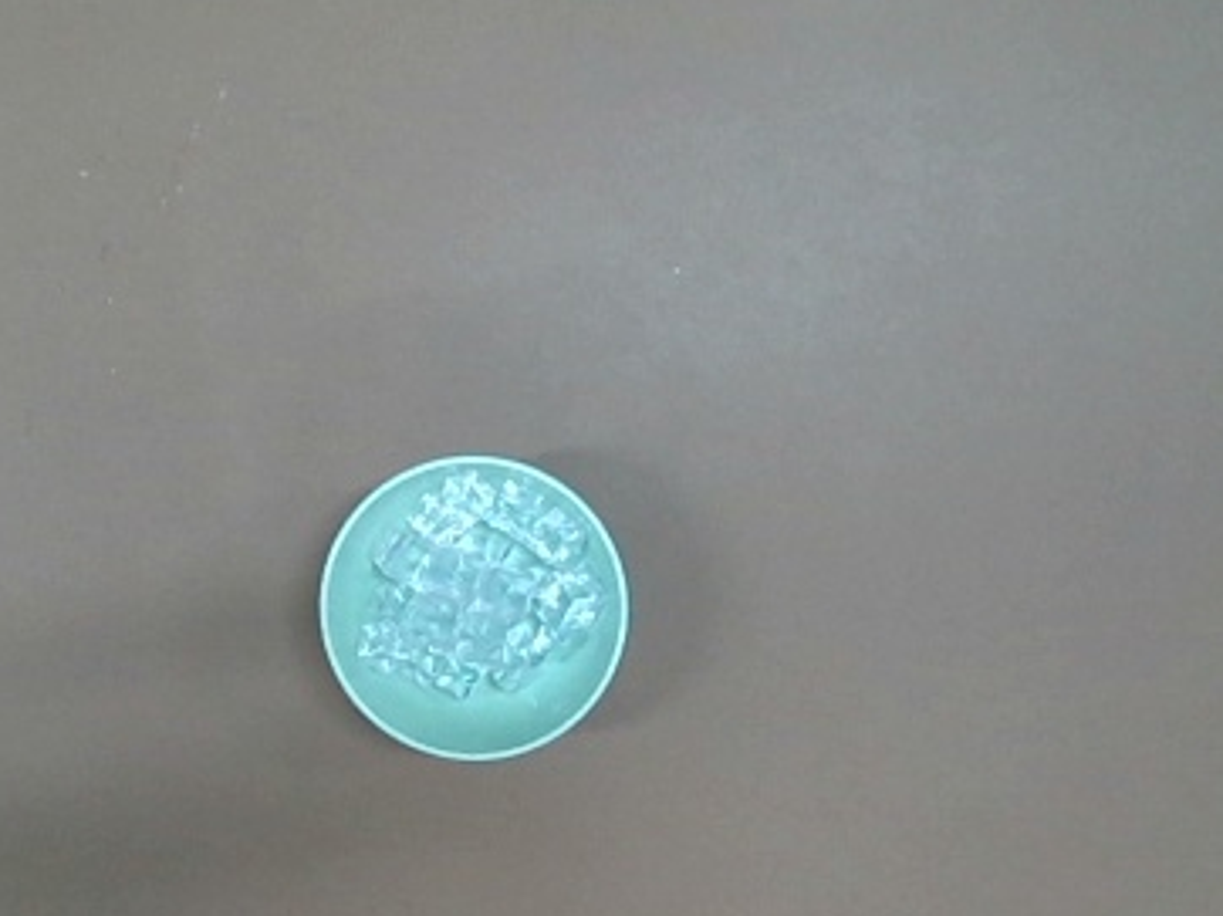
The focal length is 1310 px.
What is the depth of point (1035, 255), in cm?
59.4
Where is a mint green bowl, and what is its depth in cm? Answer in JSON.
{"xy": [481, 728], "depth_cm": 59.1}
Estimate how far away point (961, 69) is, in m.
0.581
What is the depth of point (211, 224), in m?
0.593
